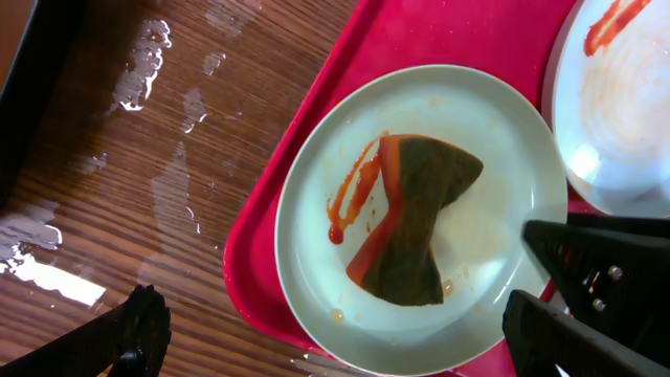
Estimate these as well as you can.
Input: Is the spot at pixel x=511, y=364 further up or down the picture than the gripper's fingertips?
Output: Down.
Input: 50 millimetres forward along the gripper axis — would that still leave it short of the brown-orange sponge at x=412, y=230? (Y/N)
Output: Y.
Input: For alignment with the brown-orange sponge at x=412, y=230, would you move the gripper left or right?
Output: Right.
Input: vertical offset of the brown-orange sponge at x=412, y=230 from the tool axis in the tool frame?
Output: Down by 26 millimetres.
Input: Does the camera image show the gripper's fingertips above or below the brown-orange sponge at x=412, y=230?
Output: Below.
